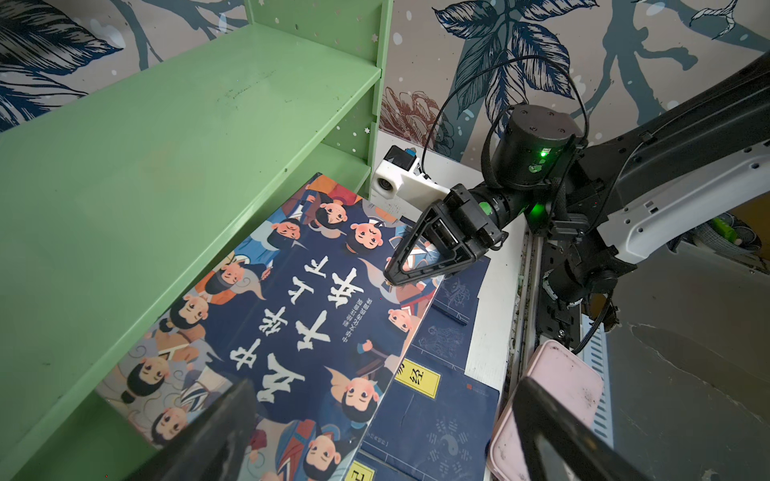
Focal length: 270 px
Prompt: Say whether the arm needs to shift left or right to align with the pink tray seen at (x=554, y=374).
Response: right

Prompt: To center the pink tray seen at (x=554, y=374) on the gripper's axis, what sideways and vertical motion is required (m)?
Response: right 0.254 m and down 0.262 m

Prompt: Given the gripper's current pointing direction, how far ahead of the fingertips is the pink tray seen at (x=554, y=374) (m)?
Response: 0.204 m

